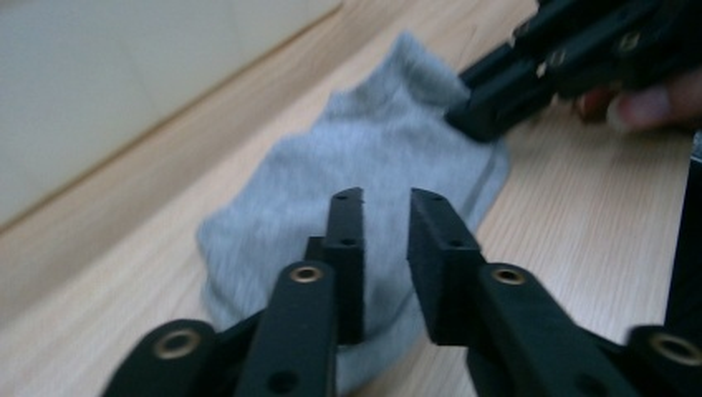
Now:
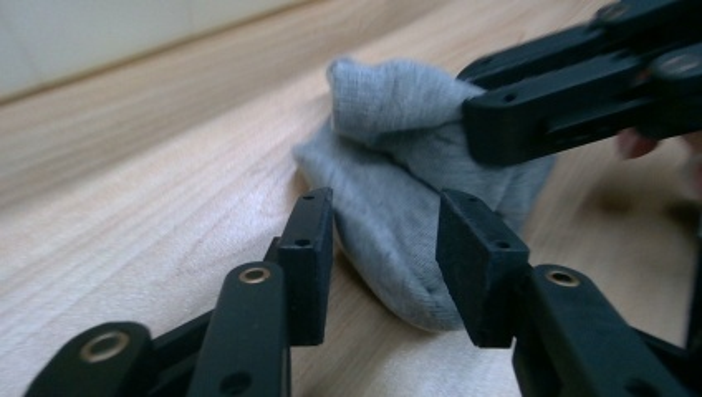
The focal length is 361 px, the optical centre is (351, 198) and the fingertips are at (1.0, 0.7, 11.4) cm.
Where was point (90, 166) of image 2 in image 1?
[92, 252]
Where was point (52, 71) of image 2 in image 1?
[53, 182]
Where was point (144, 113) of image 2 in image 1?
[131, 196]
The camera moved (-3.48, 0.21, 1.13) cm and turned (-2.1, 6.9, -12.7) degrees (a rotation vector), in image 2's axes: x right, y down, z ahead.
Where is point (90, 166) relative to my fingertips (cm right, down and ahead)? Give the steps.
Match in image 1: (92, 252)
Lens distortion: small
Corrected for the turn = (92, 252) rotated by (2.1, -6.9, 12.7) degrees = (16, 174)
Disparity in x = 16 − 90 = -74 px
Pixels from centre = 16 − 351 = -335 px
Depth = (focal length × move right − pixels from centre × move ahead) / disparity = (361 × (-3.48) − (-335) × 1.13) / (-74) = (-1256.28 − (-378.55)) / (-74) = -877.73 / (-74) = 11.9 cm
Right of the camera = (x − centre x) × depth / focal length = (90 − 351) × 11.9 / 361 = -8.6 cm
Down from the camera = (y − centre y) × depth / focal length = (166 − 198) × 11.9 / 361 = -1.1 cm
From the fingertips = (right, down, depth) − fingertips = (-8.6, -1.1, 11.9) − (1.0, 0.7, 11.4) = (-9.6, -1.8, 0.5) cm
If I closed now, would that point be between the fingertips? no
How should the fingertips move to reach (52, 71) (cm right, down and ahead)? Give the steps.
Match in image 1: (53, 182)
Lens distortion: small
Corrected for the turn = (53, 182) rotated by (2.1, -6.9, 12.7) degrees = (-16, 88)
Disparity in x = -16 − 52 = -68 px
Pixels from centre = -16 − 351 = -367 px
Depth = (focal length × move right − pixels from centre × move ahead) / disparity = (361 × (-3.48) − (-367) × 1.13) / (-68) = (-1256.28 − (-414.71)) / (-68) = -841.57 / (-68) = 12.4 cm
Right of the camera = (x − centre x) × depth / focal length = (52 − 351) × 12.4 / 361 = -10.3 cm
Down from the camera = (y − centre y) × depth / focal length = (71 − 198) × 12.4 / 361 = -4.4 cm
From the fingertips = (right, down, depth) − fingertips = (-10.3, -4.4, 12.4) − (1.0, 0.7, 11.4) = (-11.3, -5.1, 1.0) cm
If I closed now, would that point be between the fingertips? no
